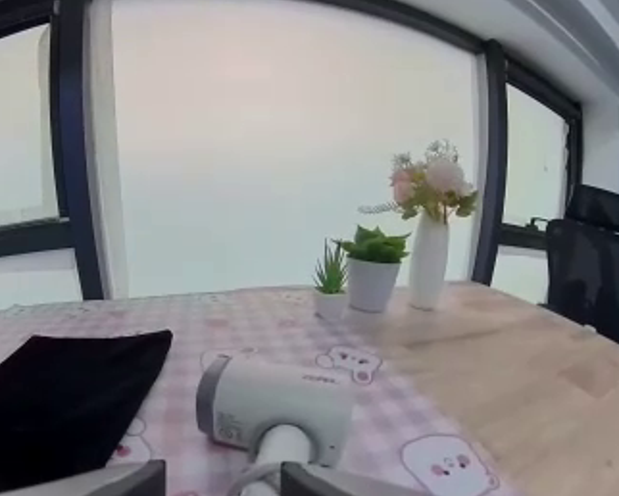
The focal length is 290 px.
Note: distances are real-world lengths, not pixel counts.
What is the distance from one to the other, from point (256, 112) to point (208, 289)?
649 millimetres

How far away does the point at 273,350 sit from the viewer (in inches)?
14.99

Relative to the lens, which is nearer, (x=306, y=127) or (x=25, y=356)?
(x=25, y=356)

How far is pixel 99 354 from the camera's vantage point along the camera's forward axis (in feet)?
0.974

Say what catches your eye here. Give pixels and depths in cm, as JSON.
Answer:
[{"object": "hair dryer", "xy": [272, 402], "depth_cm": 18.0}]

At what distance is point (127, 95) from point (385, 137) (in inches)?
37.11

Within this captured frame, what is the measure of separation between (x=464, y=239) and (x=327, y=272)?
1.108 metres

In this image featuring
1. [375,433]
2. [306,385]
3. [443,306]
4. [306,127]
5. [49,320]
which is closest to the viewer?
[306,385]

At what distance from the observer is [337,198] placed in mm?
1152

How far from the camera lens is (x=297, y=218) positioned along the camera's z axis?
1.101 m

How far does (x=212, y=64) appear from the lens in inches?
36.31

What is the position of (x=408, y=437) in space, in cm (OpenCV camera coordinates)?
(10.2, 16.6, 23.8)

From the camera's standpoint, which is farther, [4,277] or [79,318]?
[4,277]

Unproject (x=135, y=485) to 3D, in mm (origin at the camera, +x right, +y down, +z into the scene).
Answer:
(-44, 64, 52)

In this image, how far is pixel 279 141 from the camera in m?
1.041

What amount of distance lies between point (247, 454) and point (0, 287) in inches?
44.95

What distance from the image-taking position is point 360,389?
31.0 cm

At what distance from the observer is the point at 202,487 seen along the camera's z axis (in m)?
0.152
